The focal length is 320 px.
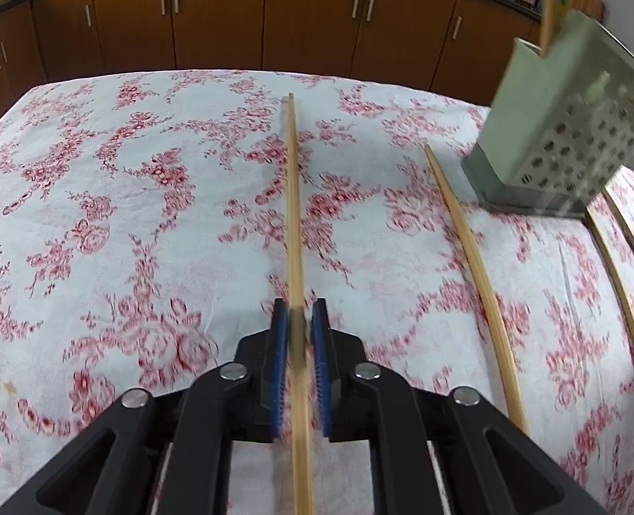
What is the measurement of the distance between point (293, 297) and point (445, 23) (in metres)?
1.357

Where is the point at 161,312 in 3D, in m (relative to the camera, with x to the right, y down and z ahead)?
(-0.064, 0.024, 0.121)

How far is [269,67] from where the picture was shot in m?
1.131

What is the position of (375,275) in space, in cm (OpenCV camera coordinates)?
(2.7, 0.9, 14.7)

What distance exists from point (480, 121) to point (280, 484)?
314 mm

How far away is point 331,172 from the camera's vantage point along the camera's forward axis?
184 mm

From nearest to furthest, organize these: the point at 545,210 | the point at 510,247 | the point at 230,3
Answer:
the point at 510,247 → the point at 545,210 → the point at 230,3

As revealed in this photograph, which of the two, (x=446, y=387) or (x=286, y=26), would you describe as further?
(x=286, y=26)

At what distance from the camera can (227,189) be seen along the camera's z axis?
0.165 m

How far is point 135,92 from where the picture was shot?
0.694 feet

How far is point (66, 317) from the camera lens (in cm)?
10.8

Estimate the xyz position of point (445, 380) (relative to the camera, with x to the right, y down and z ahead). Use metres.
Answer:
(0.055, 0.053, 0.122)

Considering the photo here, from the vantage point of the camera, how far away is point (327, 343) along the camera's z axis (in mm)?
93

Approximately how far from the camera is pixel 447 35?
0.995m

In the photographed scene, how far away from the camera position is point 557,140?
0.139 m

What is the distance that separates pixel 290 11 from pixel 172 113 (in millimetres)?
1089

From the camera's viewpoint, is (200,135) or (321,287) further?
(200,135)

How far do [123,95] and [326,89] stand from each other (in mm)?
175

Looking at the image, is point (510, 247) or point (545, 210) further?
point (545, 210)

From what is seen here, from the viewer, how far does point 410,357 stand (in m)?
0.126

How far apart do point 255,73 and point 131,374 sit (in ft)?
0.805

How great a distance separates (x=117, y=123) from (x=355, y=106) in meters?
0.184

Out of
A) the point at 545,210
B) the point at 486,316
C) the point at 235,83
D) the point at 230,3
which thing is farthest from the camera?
the point at 230,3
